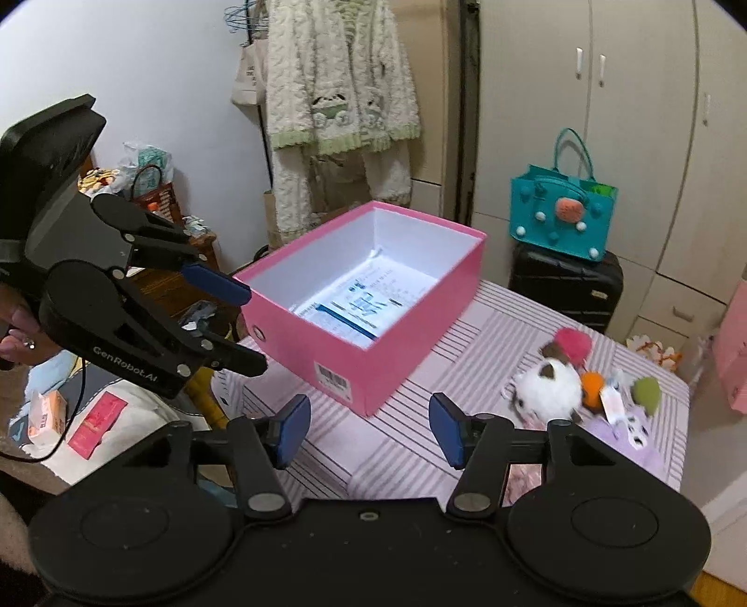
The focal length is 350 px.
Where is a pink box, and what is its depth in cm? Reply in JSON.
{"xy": [416, 257], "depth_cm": 55.1}
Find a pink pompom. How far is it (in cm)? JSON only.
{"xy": [574, 342], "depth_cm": 38.9}
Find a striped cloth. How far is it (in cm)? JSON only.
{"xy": [385, 456], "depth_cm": 32.6}
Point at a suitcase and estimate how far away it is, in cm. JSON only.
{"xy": [584, 289], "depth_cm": 83.6}
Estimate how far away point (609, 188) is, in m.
0.76
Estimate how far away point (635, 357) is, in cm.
40.4
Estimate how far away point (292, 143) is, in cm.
85.7
